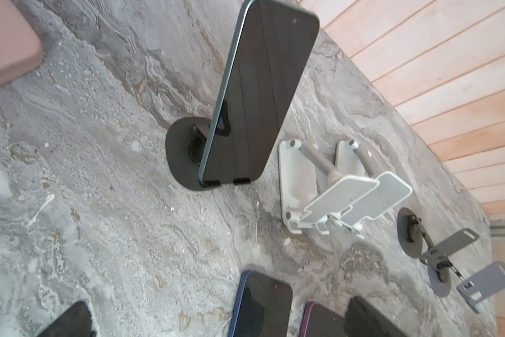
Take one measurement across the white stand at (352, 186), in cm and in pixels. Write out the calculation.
True size ≈ 17.5 cm
Opposite edges: (280, 186), (409, 186)
Size in pixels = 409 - 280 = 129 px
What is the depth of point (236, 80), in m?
0.193
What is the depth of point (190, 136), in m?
0.294
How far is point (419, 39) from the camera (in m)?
0.438
